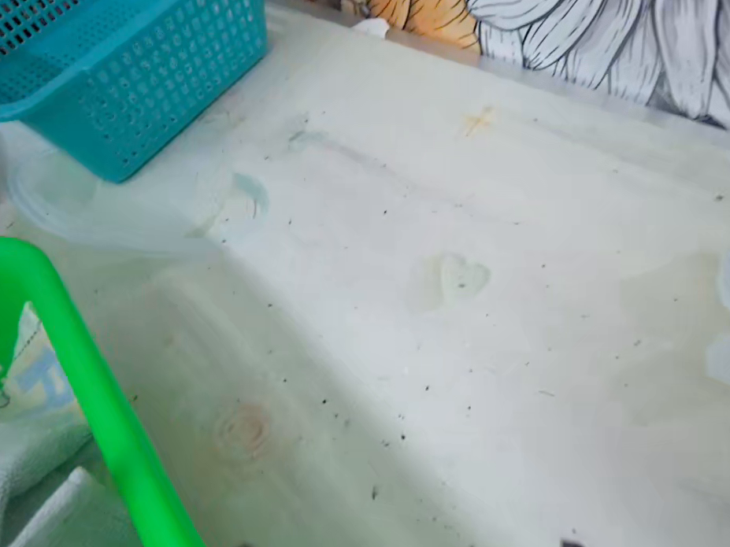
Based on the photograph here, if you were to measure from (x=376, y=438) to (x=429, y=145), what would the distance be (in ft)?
0.696

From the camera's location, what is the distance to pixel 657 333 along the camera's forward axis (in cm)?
28.0

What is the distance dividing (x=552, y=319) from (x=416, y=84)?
9.22 inches

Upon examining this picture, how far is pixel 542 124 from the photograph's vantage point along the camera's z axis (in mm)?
384

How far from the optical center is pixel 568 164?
35.8cm

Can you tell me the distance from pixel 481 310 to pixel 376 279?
0.072 m

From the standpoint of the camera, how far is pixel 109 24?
24.54 inches

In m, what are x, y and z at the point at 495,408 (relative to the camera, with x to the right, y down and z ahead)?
(0.072, 0.069, 0.282)

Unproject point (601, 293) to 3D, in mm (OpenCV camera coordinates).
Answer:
(140, 12, 300)

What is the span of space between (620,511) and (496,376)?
3.36 inches

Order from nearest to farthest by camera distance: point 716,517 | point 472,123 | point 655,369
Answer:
point 716,517 → point 655,369 → point 472,123

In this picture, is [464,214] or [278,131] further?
[278,131]

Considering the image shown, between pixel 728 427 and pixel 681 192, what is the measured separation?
5.68 inches

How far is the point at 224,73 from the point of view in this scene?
0.483 metres

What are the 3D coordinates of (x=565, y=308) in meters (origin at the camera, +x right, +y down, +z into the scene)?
(0.119, 0.020, 0.302)

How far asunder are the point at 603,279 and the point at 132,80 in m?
0.362

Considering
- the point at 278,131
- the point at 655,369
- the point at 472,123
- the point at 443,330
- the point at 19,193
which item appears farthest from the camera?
the point at 19,193

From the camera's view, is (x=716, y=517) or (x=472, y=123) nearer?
(x=716, y=517)

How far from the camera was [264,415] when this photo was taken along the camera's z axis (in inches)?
12.42

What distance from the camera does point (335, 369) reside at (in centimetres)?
31.9

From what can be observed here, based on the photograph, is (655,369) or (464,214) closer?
(655,369)

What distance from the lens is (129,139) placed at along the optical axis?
0.442 metres

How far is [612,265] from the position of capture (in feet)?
1.012
